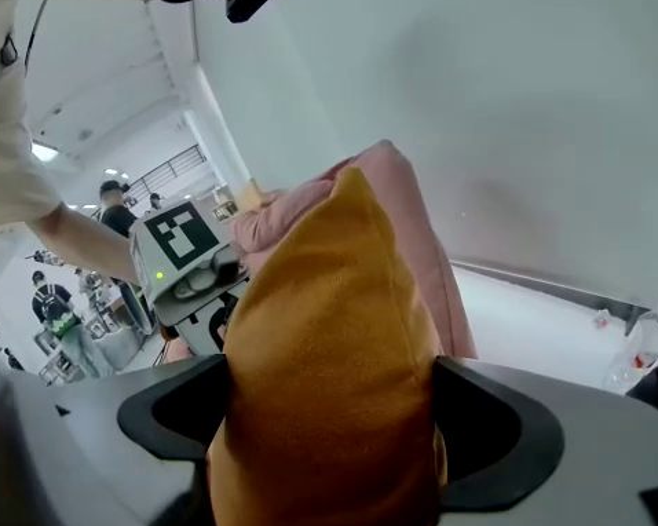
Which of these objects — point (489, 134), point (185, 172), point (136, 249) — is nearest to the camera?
point (136, 249)

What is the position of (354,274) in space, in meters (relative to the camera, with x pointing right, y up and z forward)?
(0.009, -0.004, 0.076)

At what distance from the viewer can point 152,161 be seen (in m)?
4.240

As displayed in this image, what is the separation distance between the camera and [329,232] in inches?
3.28

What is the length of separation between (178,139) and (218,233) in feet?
21.615

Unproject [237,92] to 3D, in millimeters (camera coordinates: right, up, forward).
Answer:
(-611, 1121, 1072)

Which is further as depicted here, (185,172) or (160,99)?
(185,172)

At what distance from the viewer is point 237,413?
0.228 ft

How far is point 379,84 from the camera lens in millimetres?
401

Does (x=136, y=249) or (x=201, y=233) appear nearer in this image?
(x=136, y=249)

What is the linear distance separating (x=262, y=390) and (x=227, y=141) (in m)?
2.394

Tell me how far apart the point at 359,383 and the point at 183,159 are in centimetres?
681.5

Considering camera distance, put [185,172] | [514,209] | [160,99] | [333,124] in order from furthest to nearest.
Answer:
1. [185,172]
2. [160,99]
3. [333,124]
4. [514,209]

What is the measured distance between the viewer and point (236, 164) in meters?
1.938

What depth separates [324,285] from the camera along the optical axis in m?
0.075

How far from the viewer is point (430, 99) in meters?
0.338

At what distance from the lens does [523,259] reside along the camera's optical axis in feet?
1.225

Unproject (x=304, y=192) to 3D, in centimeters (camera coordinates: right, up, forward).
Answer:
(-4.9, 14.3, 40.5)

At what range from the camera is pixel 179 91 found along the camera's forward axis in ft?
5.890

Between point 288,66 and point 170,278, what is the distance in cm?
85.9

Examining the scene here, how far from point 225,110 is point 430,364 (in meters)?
2.240

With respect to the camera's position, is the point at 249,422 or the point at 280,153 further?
the point at 280,153

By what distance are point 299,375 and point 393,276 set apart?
50 mm
